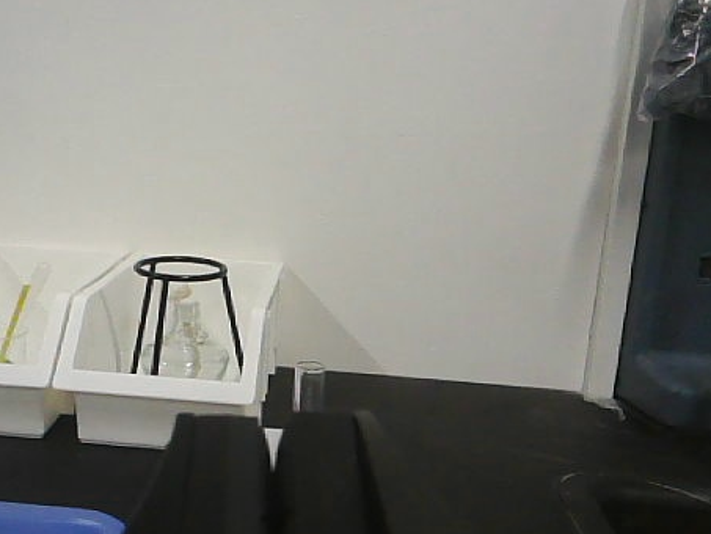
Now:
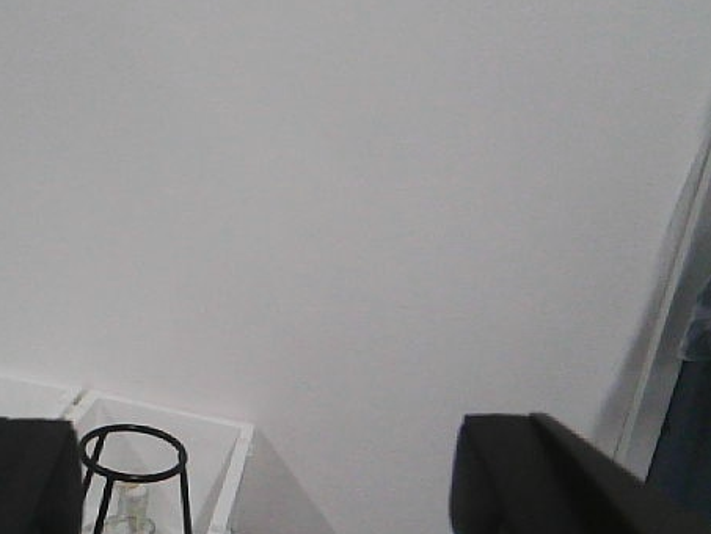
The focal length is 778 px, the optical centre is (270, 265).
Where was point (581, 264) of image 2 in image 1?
[550, 72]
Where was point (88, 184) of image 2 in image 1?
[111, 64]
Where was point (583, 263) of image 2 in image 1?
[551, 70]
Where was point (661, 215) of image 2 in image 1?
[614, 17]
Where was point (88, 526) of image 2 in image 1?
[150, 342]
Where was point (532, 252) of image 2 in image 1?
[506, 67]
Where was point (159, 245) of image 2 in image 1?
[179, 111]
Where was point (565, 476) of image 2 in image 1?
on the gripper
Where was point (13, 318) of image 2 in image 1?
[60, 195]
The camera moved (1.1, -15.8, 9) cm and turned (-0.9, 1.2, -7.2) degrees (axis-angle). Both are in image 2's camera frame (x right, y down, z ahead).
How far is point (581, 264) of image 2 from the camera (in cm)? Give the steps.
In image 1: (550, 72)
Lens distortion: small
Without the rotation = (550, 72) rotated by (0.9, -1.2, 7.2) degrees = (555, 96)
Parallax in y = 96 - 264 = -168 px
Pixels from centre = 96 - 265 = -169 px
Depth = (focal length * move down - pixels from centre * move ahead) / parallax = (778 * (-15.8) - (-169) * 9) / (-168) = (-12292.4 - (-1521)) / (-168) = -10771.4 / (-168) = 64.1 cm
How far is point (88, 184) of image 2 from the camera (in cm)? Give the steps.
In image 1: (111, 64)
Lens distortion: small
Without the rotation = (111, 64) rotated by (0.9, -1.2, 7.2) degrees = (121, 31)
Parallax in y = 31 - 184 = -153 px
Pixels from centre = 31 - 265 = -234 px
Depth = (focal length * move down - pixels from centre * move ahead) / parallax = (778 * (-15.8) - (-234) * 9) / (-153) = (-12292.4 - (-2106)) / (-153) = -10186.4 / (-153) = 66.6 cm
